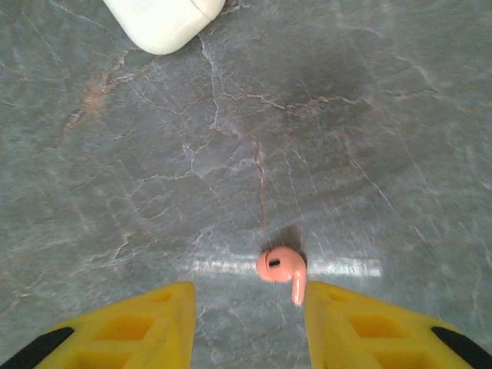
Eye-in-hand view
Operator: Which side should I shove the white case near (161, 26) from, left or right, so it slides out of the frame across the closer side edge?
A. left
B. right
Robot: B. right
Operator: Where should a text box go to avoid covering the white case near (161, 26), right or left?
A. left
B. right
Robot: B. right
